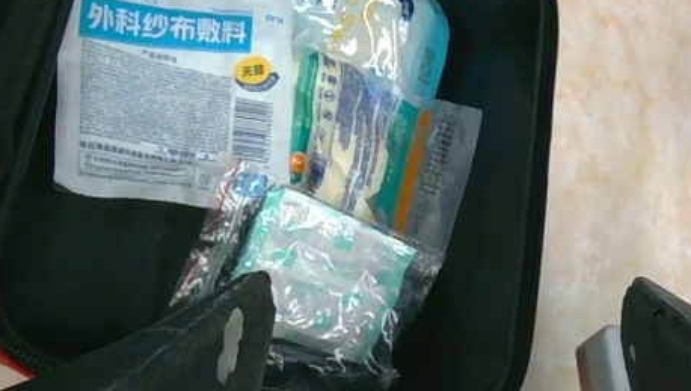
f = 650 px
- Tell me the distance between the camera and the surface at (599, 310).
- 18.8 inches.
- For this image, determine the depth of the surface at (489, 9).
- 14.7 inches.
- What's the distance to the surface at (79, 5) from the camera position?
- 10.2 inches.
